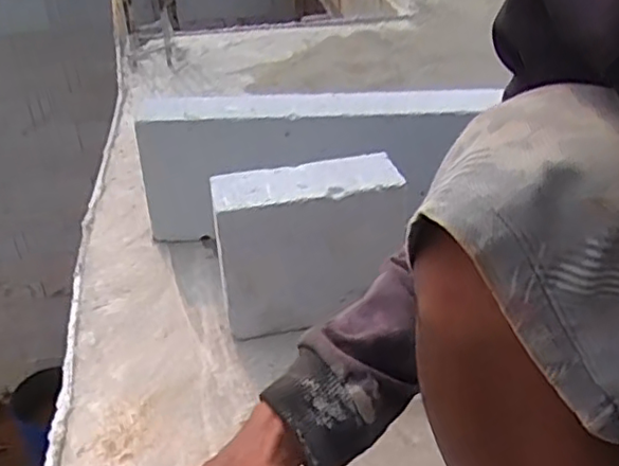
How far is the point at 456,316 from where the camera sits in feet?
0.85

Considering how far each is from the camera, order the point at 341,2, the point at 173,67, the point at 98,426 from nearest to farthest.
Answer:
1. the point at 98,426
2. the point at 173,67
3. the point at 341,2

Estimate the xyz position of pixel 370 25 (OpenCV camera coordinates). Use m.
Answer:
(0.157, -0.530, 1.686)

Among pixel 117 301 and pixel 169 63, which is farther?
pixel 169 63

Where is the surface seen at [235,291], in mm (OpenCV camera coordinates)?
(-87, 69, 771)

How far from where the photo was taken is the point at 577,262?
229mm

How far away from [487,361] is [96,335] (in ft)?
2.13

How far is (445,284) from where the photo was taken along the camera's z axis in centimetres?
26.0

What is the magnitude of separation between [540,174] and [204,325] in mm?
666

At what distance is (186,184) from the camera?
0.90m

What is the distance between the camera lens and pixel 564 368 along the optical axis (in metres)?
0.26

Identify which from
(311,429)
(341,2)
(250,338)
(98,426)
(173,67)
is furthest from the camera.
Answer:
(341,2)

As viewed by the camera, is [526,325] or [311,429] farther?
[311,429]

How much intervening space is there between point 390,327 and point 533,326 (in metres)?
0.18

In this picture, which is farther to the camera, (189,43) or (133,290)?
(189,43)

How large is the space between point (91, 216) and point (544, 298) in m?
0.89

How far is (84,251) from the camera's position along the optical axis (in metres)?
0.96

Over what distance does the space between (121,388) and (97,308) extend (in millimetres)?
146

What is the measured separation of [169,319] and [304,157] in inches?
10.95

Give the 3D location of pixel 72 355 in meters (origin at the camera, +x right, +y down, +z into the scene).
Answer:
(-0.287, 0.148, 0.796)

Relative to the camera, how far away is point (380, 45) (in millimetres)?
1603

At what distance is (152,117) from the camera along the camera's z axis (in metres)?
0.86

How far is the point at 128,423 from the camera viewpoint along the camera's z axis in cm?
72.0
